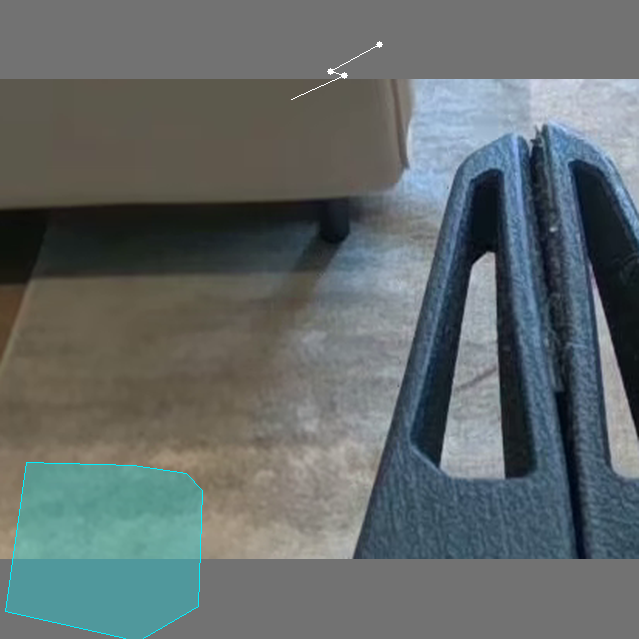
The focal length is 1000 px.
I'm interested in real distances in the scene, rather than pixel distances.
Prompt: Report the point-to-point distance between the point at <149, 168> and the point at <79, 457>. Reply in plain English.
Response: About 292 millimeters.

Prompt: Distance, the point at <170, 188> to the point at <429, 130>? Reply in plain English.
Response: Around 368 millimeters, point to point.

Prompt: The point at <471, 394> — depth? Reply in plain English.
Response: Roughly 965 millimeters.

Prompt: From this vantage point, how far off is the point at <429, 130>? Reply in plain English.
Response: I'd say 1210 millimeters.

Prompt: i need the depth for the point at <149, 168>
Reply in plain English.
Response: Roughly 975 millimeters.

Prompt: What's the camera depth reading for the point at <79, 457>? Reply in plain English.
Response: It's roughly 1032 millimeters from the lens.

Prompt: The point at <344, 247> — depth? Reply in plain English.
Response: Maybe 1126 millimeters.

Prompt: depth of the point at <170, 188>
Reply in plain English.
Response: 993 millimeters.

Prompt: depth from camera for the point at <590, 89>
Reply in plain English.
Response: Around 1211 millimeters.

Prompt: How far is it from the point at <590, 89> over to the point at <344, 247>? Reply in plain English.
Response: Approximately 386 millimeters.

